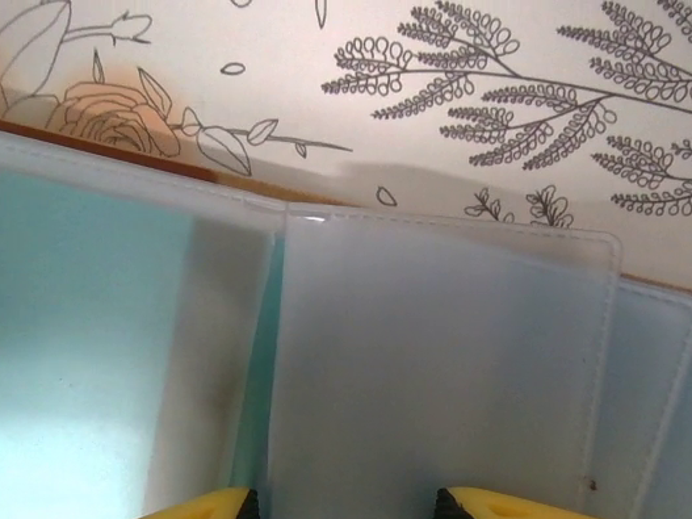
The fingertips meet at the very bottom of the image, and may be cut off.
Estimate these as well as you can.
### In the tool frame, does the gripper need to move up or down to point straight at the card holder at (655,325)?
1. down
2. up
2.

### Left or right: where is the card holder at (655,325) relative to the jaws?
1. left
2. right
2.

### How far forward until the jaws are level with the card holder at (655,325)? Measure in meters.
0.010 meters

